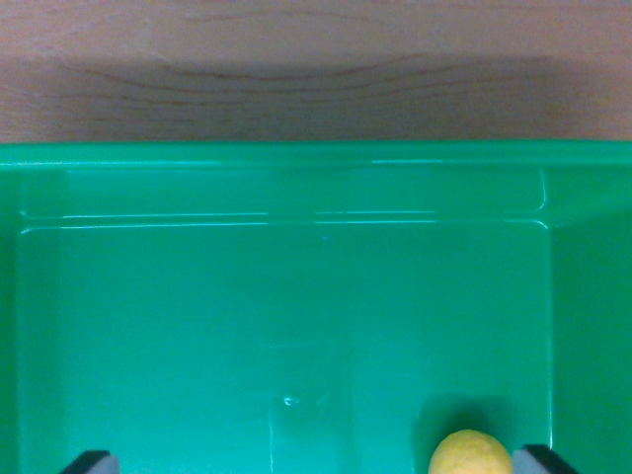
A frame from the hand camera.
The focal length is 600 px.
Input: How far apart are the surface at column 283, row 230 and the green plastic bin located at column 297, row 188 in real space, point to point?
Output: ~6.9 centimeters
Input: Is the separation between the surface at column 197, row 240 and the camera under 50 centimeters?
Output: yes
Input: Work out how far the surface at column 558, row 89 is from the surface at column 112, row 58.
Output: ~29.4 centimeters
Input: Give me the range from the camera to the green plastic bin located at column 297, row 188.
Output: ~32.6 centimeters
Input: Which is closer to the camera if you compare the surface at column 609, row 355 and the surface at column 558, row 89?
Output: the surface at column 609, row 355
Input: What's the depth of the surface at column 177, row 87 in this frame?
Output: ~39.3 centimeters
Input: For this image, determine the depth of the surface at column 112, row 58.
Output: ~39.1 centimeters
